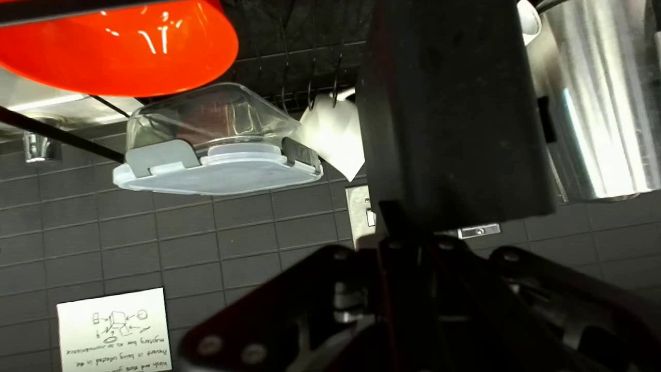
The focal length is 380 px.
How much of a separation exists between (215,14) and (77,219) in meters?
0.568

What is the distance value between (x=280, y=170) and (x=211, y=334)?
0.890ft

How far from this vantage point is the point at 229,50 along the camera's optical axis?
0.837ft

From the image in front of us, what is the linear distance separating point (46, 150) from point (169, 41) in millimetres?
369

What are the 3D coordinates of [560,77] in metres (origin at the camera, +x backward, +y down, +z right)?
(-0.439, -0.125, 0.265)

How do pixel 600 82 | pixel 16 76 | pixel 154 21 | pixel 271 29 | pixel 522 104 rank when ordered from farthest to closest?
pixel 16 76, pixel 600 82, pixel 271 29, pixel 154 21, pixel 522 104

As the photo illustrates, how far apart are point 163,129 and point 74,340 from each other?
503 millimetres

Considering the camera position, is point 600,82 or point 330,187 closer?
point 600,82

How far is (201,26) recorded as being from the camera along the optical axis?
25.7 cm

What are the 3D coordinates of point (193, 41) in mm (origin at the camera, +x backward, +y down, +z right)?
(-269, -103, -97)

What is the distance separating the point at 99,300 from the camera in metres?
0.611

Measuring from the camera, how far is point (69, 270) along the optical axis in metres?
0.621

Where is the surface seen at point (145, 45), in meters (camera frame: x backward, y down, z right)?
(-0.275, -0.102, -0.134)

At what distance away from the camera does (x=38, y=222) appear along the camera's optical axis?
63.2cm

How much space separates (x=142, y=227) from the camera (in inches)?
24.45

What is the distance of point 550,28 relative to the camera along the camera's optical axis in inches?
16.96

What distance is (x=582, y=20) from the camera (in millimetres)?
418

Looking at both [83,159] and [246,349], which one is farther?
[83,159]

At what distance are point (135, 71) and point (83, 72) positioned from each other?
3.3cm

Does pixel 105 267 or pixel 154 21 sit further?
pixel 105 267

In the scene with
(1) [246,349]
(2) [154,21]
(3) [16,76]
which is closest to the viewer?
(1) [246,349]

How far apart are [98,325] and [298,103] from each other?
19.05 inches

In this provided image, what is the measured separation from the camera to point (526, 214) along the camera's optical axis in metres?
0.120
